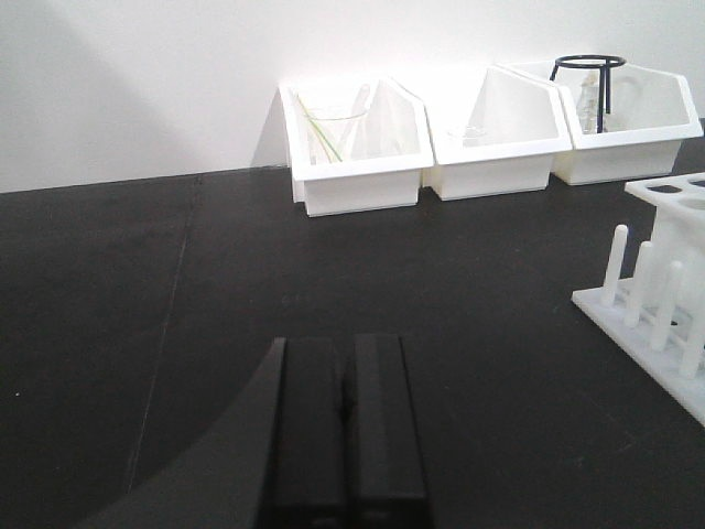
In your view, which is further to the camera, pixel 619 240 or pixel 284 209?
pixel 284 209

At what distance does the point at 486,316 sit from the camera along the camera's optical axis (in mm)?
429

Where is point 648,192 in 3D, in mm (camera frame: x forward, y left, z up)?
(386, -217, 34)

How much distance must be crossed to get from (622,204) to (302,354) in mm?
589

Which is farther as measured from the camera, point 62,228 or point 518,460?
point 62,228

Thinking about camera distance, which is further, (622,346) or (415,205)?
(415,205)

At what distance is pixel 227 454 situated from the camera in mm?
77

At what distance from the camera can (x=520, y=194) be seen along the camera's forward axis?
2.096ft

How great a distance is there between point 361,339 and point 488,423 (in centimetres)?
25.6

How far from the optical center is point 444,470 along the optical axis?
7.7cm

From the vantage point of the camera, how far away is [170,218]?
64.3 cm

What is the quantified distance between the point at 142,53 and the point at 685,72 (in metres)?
0.797

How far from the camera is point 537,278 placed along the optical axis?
47.6cm

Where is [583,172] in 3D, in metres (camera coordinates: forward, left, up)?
(0.643, -0.286, 0.081)

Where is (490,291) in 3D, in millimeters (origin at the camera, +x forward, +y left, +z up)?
(460, -127, -43)

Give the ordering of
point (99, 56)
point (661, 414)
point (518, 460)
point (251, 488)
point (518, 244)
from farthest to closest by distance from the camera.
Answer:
point (99, 56) → point (518, 244) → point (661, 414) → point (518, 460) → point (251, 488)

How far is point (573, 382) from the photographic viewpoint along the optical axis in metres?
0.357

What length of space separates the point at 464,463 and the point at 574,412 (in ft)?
0.961

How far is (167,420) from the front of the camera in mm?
350

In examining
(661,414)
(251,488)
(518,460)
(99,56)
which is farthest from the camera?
(99,56)

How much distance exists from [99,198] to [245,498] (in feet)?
2.370

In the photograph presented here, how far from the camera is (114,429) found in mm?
345

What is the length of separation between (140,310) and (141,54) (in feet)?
1.305
